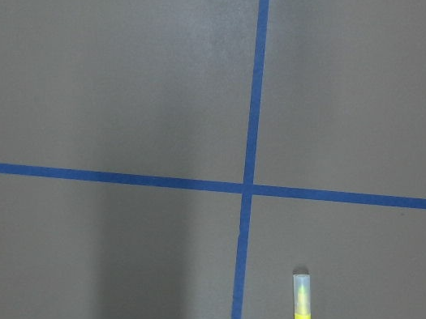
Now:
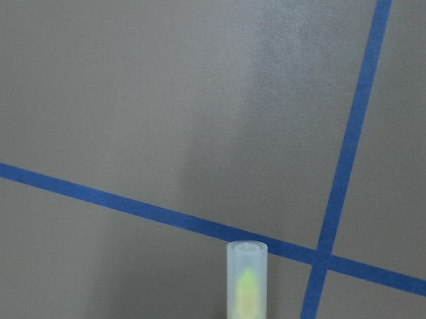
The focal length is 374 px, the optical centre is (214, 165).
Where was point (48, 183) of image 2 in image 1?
[43, 171]
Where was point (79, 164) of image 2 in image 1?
[63, 154]
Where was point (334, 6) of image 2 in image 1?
[220, 15]
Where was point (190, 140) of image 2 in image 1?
[138, 124]
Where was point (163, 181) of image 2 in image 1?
[124, 155]
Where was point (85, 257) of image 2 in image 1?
[80, 217]
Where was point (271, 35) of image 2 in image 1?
[180, 42]
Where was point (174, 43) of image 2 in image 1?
[114, 58]
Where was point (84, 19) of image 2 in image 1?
[46, 51]
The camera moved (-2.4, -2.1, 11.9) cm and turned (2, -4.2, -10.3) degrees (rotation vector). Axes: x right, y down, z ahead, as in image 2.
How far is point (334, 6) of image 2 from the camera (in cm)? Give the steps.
In image 1: (220, 15)
Lens distortion: small
With the camera's turn undone = (220, 15) rotated by (-2, 4.2, 10.3) degrees = (273, 35)
Parallax in x = 273 - 334 = -61 px
Pixels from centre = 273 - 214 = 59 px
Depth = (focal length * move right - pixels from centre * move ahead) / parallax = (374 * (-2.4) - 59 * 11.9) / (-61) = (-897.6 - 702.1) / (-61) = -1599.7 / (-61) = 26.2 cm
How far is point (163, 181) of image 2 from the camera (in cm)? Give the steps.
In image 1: (124, 155)
Lens distortion: small
With the camera's turn undone = (124, 155) rotated by (-2, 4.2, 10.3) degrees = (154, 155)
Parallax in y = 155 - 181 = -26 px
Pixels from centre = 155 - 165 = -10 px
Depth = (focal length * move down - pixels from centre * move ahead) / parallax = (374 * (-2.1) - (-10) * 11.9) / (-26) = (-785.4 - (-119)) / (-26) = -666.4 / (-26) = 25.6 cm
